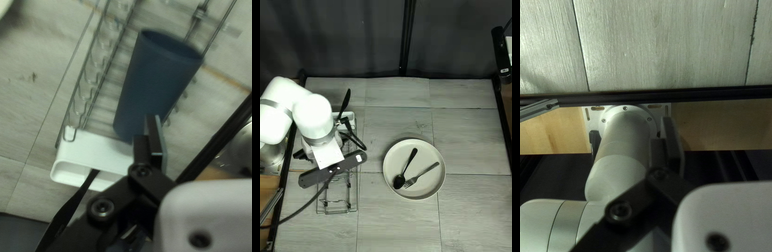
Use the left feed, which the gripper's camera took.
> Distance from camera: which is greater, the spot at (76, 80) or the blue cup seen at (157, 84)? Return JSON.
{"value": "spot at (76, 80)"}
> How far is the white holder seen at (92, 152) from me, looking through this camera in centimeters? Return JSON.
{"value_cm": 46}
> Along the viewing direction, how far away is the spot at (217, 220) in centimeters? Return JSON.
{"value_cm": 7}
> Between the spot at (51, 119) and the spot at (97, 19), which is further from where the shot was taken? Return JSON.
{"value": "spot at (51, 119)"}
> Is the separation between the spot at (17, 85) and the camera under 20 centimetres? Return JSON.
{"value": false}
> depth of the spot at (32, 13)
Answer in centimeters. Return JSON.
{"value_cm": 36}
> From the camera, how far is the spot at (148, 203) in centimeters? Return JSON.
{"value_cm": 10}
